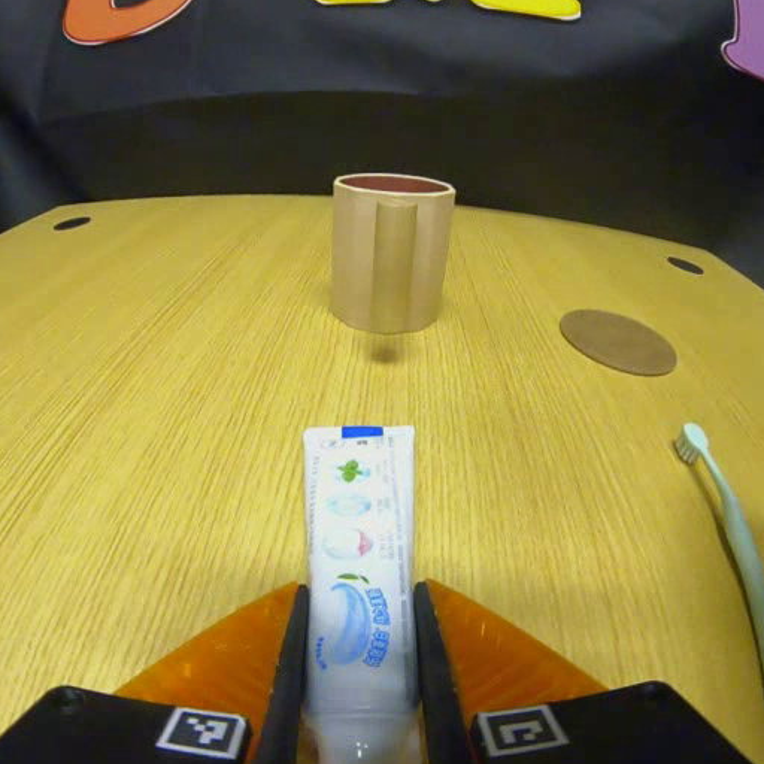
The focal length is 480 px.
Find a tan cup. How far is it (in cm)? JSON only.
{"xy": [393, 208], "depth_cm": 22.7}
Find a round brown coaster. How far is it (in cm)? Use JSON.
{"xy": [612, 339], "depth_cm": 31.1}
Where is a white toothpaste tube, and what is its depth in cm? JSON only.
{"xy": [360, 458], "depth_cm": 14.8}
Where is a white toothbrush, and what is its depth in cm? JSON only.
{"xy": [691, 443], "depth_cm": 20.8}
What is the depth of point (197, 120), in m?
0.50
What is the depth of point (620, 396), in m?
0.26
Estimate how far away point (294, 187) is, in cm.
58.0
